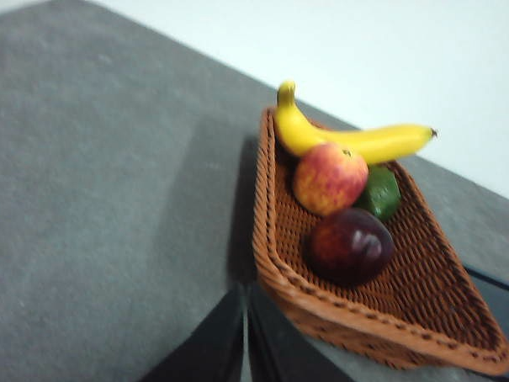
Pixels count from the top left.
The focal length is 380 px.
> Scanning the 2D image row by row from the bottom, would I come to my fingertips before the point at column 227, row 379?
No.
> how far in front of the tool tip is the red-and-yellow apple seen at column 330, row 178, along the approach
The red-and-yellow apple seen at column 330, row 178: 238mm.
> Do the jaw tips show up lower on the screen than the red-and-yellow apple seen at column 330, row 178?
Yes.
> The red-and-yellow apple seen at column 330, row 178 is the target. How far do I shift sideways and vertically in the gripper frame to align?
Go 78mm right and 33mm down.
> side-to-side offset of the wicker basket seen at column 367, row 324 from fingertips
I'd say 70mm right.
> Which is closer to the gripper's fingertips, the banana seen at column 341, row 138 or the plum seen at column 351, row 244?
Should be the plum.
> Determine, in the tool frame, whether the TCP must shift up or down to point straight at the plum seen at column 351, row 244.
In the gripper frame, pointing straight at the plum seen at column 351, row 244 requires the gripper to move down.
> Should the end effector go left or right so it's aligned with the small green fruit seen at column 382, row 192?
Right, as far as I can tell.
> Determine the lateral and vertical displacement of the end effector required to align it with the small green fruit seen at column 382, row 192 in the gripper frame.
It's 138mm right and 56mm down in the gripper's frame.
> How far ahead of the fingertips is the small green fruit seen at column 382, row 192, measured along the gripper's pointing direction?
Looks like 266mm.
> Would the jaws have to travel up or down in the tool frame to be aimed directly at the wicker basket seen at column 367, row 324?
For pointing at the wicker basket seen at column 367, row 324, the required vertical shift in the gripper's frame is down.
